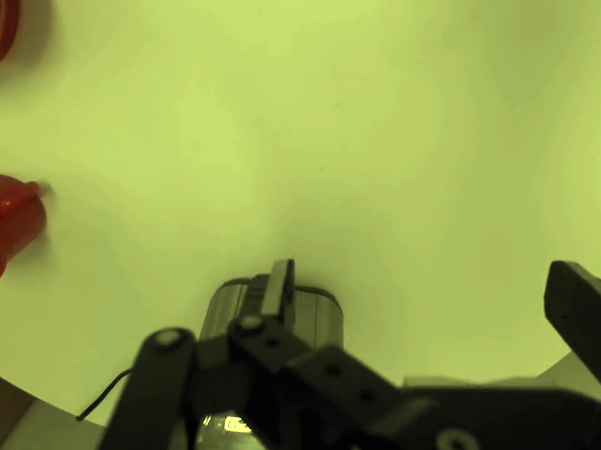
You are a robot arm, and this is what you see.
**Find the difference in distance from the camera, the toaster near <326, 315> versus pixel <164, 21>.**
Roughly 62 mm.

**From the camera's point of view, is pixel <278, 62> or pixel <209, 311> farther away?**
Pixel <209, 311>.

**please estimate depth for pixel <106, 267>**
Roughly 522 mm.

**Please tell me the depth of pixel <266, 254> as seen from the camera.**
Roughly 494 mm.

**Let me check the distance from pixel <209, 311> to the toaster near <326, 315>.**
Roughly 128 mm.

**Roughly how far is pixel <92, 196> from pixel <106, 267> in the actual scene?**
Roughly 85 mm.

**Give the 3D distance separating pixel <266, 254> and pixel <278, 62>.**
Roughly 195 mm.

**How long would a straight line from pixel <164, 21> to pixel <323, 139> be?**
Roughly 169 mm.

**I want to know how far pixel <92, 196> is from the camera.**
Roughly 485 mm.

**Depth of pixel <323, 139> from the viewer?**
Roughly 435 mm.

